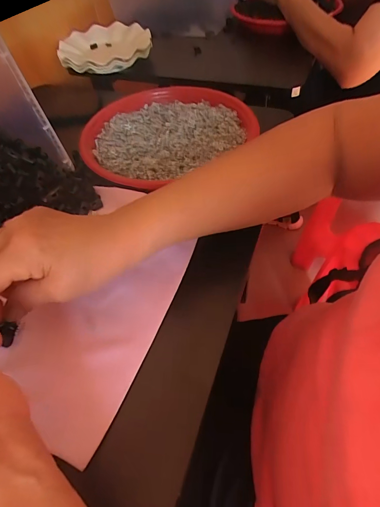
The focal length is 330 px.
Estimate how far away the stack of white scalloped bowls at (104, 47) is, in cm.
63.1
